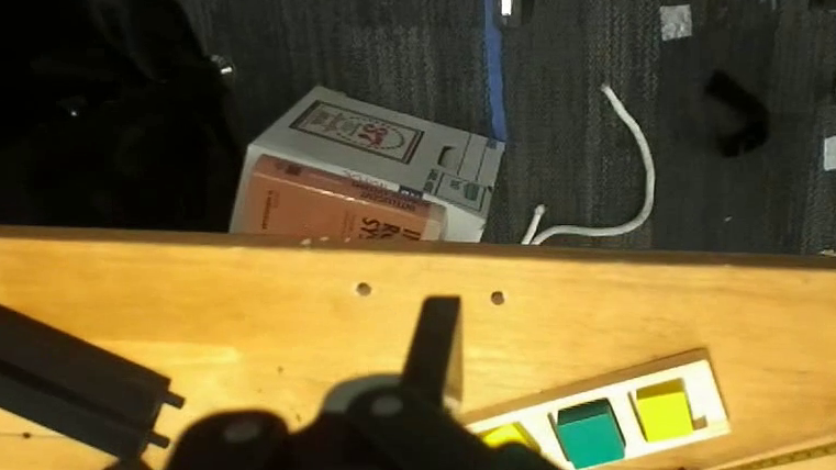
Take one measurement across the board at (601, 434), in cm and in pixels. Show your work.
Real size ≈ 5.2 cm
Edges: (587, 383), (610, 464)
Size in the image = √((610 − 587)² + (464 − 383)²) = 84 px
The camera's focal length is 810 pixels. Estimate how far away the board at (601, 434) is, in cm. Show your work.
Depth = focal length × real size / size in the image = 810 × 5.2 / 84 = 50.1 cm
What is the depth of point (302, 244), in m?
0.48
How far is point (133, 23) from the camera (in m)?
1.27
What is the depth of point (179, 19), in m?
1.33
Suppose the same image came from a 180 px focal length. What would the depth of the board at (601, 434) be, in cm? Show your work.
Depth = focal length × real size / size in the image = 180 × 5.2 / 84 = 11.1 cm
